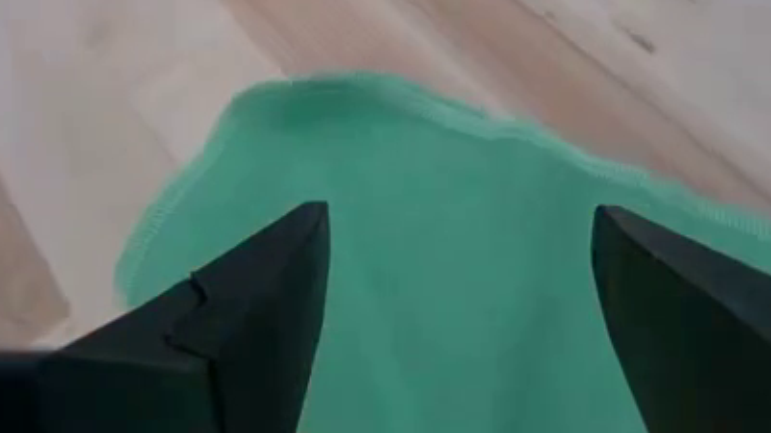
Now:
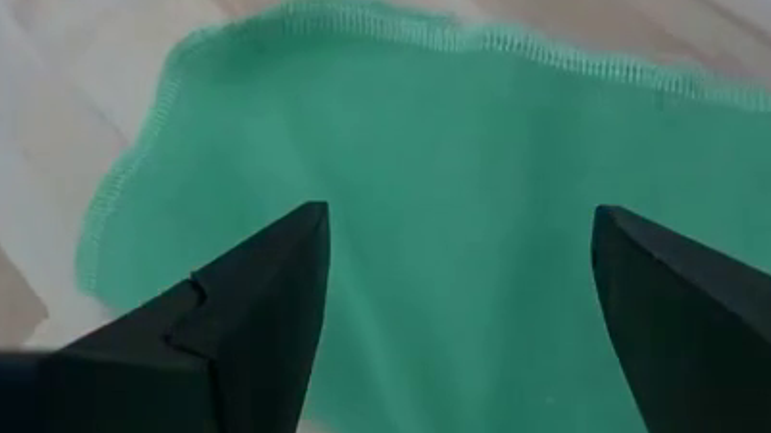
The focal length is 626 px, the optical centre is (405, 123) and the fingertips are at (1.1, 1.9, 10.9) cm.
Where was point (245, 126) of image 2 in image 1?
[289, 166]
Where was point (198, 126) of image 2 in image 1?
[248, 160]
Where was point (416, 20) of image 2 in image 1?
[451, 107]
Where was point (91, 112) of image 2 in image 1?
[149, 136]
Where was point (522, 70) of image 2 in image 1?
[537, 160]
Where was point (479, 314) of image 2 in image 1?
[480, 354]
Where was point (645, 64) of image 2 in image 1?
[641, 174]
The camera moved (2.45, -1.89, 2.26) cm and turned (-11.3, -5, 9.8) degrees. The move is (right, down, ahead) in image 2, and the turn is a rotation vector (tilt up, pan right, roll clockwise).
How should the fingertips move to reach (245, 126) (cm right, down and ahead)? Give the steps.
In image 1: (289, 166)
Lens distortion: small
Corrected for the turn = (289, 166) rotated by (11.3, 5, -9.8) degrees = (343, 57)
Disparity in x = 343 - 245 = 98 px
Pixels from centre = 343 - 405 = -62 px
Depth = (focal length * move right - pixels from centre * move ahead) / disparity = (626 * 2.45 - (-62) * 2.26) / 98 = (1533.7 - (-140.12)) / 98 = 1673.82 / 98 = 17.1 cm
Right of the camera = (x - centre x) * depth / focal length = (245 - 405) * 17.1 / 626 = -4.4 cm
Down from the camera = (y - centre y) * depth / focal length = (126 - 123) * 17.1 / 626 = 0.1 cm
From the fingertips = (right, down, depth) - fingertips = (-4.4, 0.1, 17.1) - (1.1, 1.9, 10.9) = (-5.5, -1.8, 6.2) cm
Between the fingers? no
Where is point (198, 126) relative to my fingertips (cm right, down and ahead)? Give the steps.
In image 1: (248, 160)
Lens distortion: small
Corrected for the turn = (248, 160) rotated by (11.3, 5, -9.8) degrees = (302, 58)
Disparity in x = 302 - 198 = 104 px
Pixels from centre = 302 - 405 = -103 px
Depth = (focal length * move right - pixels from centre * move ahead) / disparity = (626 * 2.45 - (-103) * 2.26) / 104 = (1533.7 - (-232.78)) / 104 = 1766.48 / 104 = 17.0 cm
Right of the camera = (x - centre x) * depth / focal length = (198 - 405) * 17.0 / 626 = -5.6 cm
Down from the camera = (y - centre y) * depth / focal length = (126 - 123) * 17.0 / 626 = 0.1 cm
From the fingertips = (right, down, depth) - fingertips = (-5.6, 0.1, 17.0) - (1.1, 1.9, 10.9) = (-6.7, -1.8, 6.1) cm
Between the fingers? no
